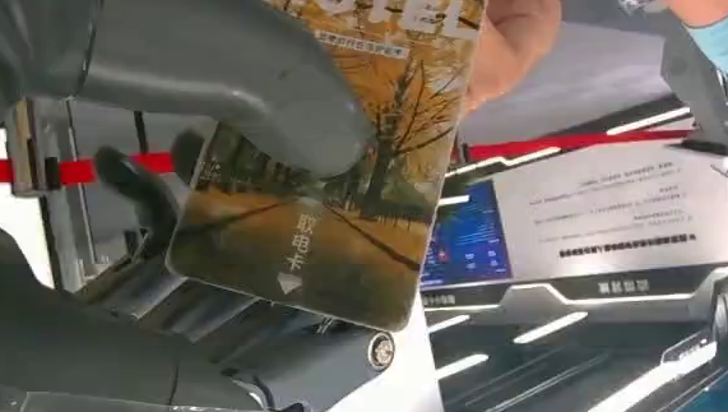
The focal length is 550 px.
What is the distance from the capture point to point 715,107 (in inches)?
125.53

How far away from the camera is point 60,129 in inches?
127.95

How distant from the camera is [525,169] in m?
8.616

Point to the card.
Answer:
(353, 251)

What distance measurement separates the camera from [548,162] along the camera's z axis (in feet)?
27.564

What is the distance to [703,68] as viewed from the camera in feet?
10.435
